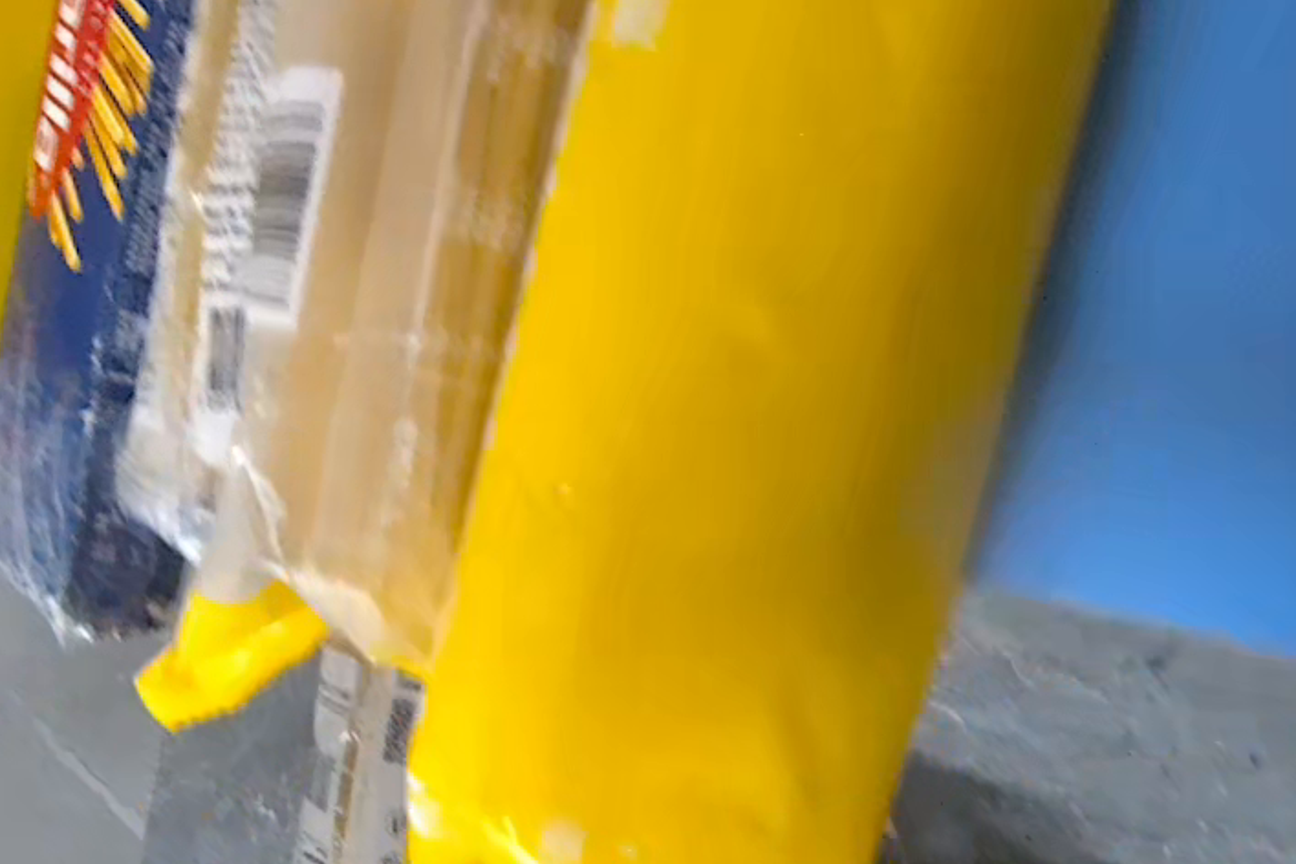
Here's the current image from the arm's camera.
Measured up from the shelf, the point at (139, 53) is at 17.9 cm.
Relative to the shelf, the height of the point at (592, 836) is 18.6 cm.
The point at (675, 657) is 18.2 cm above the shelf.
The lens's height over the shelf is 28.4 cm.
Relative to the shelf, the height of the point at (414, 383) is 18.1 cm.
